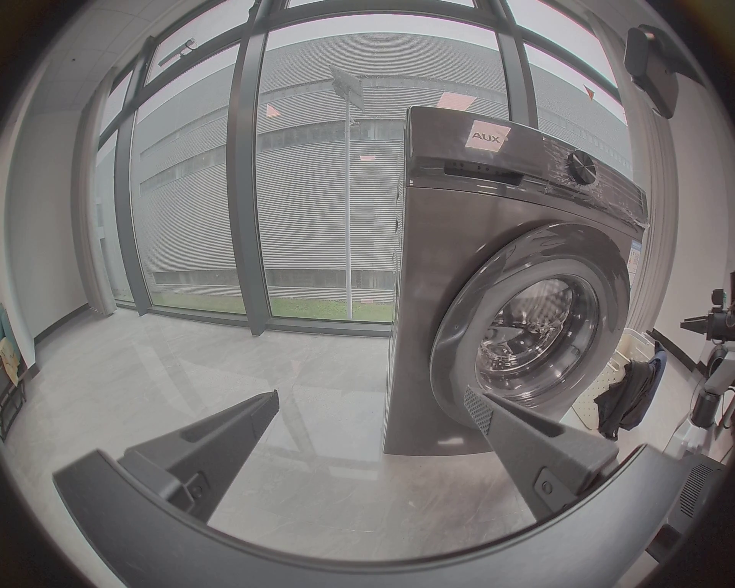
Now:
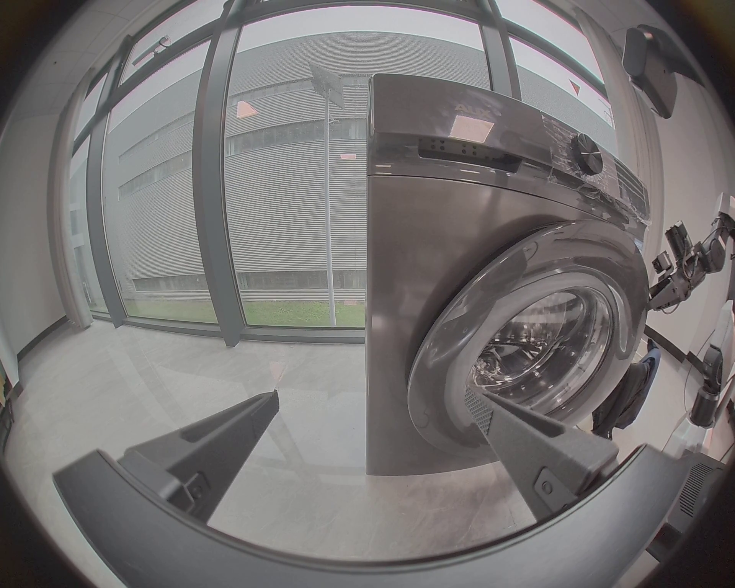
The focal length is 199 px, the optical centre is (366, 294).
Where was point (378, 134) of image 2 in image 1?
[415, 157]
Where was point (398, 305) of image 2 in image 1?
[424, 291]
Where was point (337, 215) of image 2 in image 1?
[356, 214]
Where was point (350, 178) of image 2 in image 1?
[369, 178]
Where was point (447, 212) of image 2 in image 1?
[463, 217]
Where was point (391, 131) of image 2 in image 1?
[424, 155]
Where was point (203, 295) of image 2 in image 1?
[222, 290]
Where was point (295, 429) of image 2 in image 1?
[317, 412]
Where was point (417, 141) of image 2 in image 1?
[444, 162]
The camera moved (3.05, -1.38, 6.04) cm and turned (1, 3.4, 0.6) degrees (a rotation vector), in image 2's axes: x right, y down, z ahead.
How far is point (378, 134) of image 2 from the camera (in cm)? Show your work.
Match in image 1: (415, 157)
Lens distortion: too large to triangulate
Depth by eye ≈ 15.7 cm
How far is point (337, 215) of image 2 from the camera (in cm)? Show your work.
Match in image 1: (356, 214)
Lens distortion: small
Without the rotation = (356, 214) rotated by (-1, -3.4, -0.6) degrees = (343, 218)
Shift in x = 343 - 337 = 6 px, too small to triangulate
Depth by eye ≈ 88.8 cm
